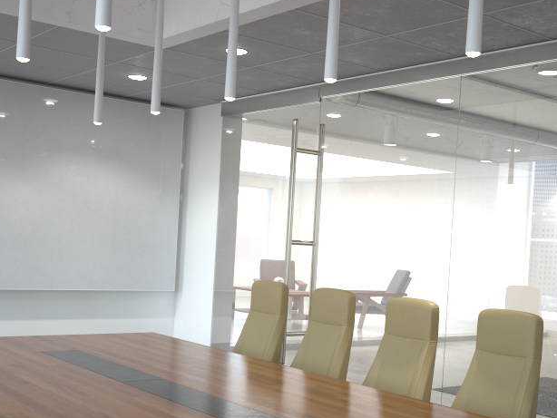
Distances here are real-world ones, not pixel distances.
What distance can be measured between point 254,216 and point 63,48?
9.83 ft

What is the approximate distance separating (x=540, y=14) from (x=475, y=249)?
2.13 metres

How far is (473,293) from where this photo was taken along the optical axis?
7.06m

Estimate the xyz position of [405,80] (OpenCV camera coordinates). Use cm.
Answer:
(125, -125, 790)

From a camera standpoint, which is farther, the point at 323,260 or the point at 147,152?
the point at 147,152

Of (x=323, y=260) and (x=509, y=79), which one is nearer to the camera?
(x=509, y=79)

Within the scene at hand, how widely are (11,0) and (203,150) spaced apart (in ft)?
14.6

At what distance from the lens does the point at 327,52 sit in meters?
4.46

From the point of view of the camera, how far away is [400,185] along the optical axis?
789 cm

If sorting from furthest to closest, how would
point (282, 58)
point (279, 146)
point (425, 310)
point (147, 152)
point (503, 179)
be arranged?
point (147, 152) > point (279, 146) > point (282, 58) > point (503, 179) > point (425, 310)

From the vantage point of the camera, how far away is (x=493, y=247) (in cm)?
692

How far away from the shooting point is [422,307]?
5.17 meters

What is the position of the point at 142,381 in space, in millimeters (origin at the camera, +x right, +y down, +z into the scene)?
(-769, 979, 4556)

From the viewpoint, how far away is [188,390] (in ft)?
14.3

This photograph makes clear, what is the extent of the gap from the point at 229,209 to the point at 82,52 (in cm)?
292

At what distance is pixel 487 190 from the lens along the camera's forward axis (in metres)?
7.02

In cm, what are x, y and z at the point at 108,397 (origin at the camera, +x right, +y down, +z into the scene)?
(-86, 95, 406)

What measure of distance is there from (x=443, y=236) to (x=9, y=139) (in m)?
5.36

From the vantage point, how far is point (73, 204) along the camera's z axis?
33.5ft

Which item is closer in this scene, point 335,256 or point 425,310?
point 425,310

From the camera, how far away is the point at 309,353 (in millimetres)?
5942

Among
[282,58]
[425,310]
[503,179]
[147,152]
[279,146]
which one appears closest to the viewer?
[425,310]

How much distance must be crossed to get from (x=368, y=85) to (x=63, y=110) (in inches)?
157
